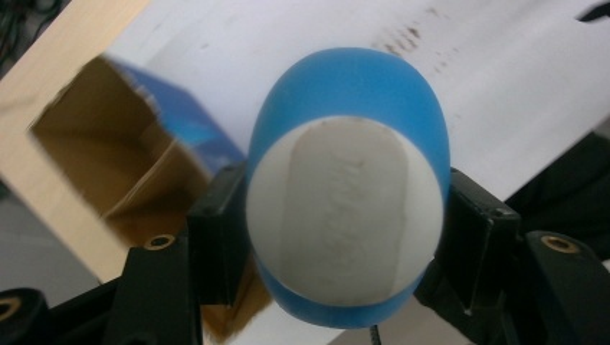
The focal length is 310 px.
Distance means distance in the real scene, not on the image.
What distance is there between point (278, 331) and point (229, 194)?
1.381 feet

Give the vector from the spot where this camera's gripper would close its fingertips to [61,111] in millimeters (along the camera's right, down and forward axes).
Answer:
(-233, -64, 170)

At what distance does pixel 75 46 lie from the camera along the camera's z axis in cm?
42.4

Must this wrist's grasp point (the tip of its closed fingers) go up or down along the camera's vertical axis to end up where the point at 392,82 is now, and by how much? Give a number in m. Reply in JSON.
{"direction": "up", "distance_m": 0.030}

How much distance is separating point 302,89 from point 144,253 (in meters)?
0.052

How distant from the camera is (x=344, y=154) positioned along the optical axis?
0.066 m

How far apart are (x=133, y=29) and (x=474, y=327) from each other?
67.3cm

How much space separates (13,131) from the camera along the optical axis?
0.442m

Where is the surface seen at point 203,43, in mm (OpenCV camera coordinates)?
(-134, -170, 410)

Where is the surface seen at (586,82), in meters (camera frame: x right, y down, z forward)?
(0.346, -0.111, 0.382)

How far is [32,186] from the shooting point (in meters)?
0.451

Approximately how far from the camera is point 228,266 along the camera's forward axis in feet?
0.253

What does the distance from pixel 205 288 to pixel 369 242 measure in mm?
42

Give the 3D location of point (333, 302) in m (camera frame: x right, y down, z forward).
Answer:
(0.006, 0.030, 0.073)

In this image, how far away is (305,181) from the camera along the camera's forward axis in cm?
6.8

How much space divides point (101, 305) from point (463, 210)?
88 millimetres

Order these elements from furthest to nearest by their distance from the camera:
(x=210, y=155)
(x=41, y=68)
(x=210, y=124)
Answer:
(x=41, y=68), (x=210, y=124), (x=210, y=155)

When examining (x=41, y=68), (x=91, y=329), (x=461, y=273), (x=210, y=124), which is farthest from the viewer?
(x=41, y=68)

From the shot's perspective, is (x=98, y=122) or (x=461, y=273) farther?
(x=98, y=122)

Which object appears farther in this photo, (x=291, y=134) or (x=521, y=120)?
(x=521, y=120)

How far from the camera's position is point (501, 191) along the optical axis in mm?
402

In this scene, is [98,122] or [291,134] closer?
[291,134]

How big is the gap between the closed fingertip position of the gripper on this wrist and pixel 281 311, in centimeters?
37.6

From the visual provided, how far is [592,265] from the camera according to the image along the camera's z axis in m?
0.062

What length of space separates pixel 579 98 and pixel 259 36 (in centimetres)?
40.8

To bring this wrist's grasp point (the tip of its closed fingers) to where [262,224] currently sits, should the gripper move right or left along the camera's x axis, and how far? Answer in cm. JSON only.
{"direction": "left", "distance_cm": 1.9}

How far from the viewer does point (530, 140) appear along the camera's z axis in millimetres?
394
